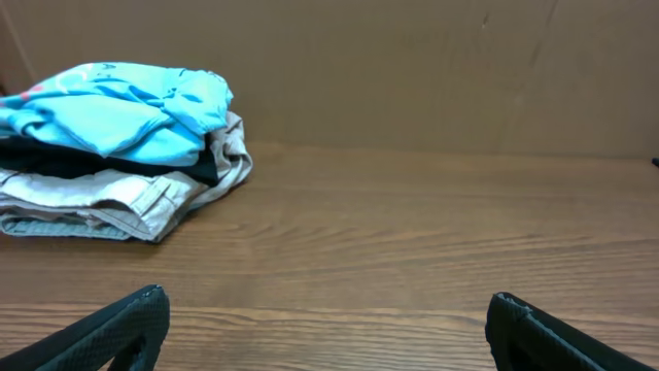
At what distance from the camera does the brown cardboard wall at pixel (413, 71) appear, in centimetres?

54.9

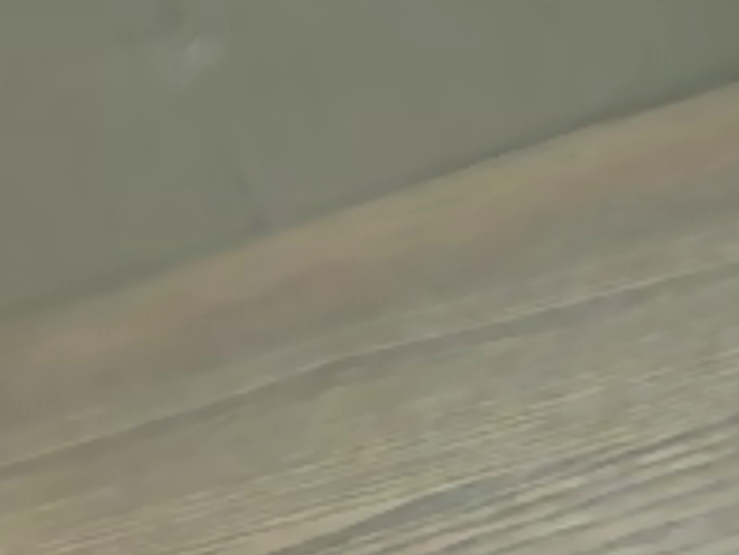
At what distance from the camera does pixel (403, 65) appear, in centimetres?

60.6

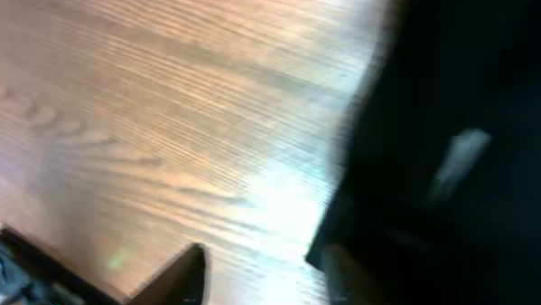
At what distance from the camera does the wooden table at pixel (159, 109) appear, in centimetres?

21.1

